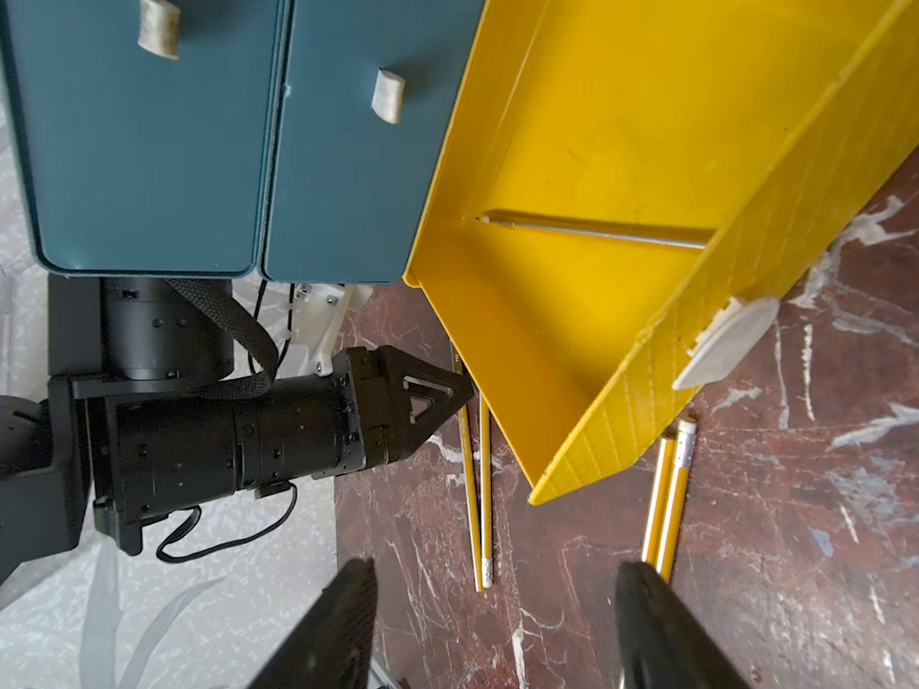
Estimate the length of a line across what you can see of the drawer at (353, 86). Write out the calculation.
True size ~ 6.8 cm
Edge pixels: (285, 77), (455, 100)
Size in the image = sqrt((455 - 285)**2 + (100 - 77)**2) = 172 px
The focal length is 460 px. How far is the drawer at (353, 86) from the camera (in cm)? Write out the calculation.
Depth = focal length * true size / size in the image = 460 * 6.8 / 172 = 18.2 cm
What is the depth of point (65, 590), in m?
0.516
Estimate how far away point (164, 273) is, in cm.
20.1
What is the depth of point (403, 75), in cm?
19.1
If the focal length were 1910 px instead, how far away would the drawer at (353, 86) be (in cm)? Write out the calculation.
Depth = focal length * true size / size in the image = 1910 * 6.8 / 172 = 75.5 cm
